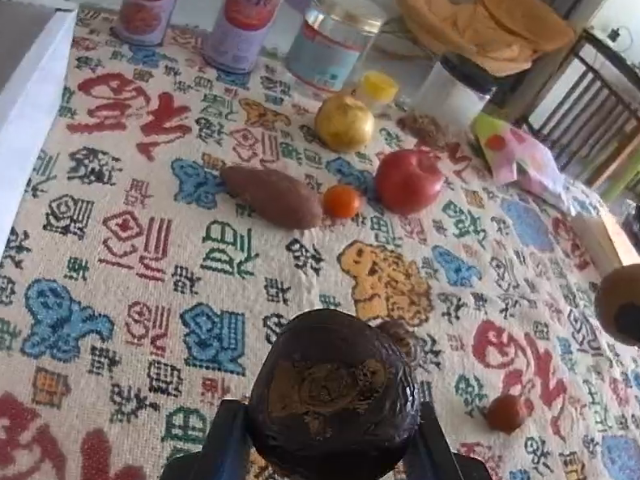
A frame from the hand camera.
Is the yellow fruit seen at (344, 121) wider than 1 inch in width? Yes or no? yes
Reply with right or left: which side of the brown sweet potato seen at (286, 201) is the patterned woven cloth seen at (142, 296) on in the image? left
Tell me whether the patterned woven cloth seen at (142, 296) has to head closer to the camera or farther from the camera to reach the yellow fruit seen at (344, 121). farther
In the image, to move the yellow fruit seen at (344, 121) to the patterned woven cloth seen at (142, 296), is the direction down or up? down
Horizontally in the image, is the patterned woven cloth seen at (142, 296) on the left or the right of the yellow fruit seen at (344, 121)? left
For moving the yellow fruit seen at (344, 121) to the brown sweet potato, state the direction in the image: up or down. down
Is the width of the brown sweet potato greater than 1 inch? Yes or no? yes
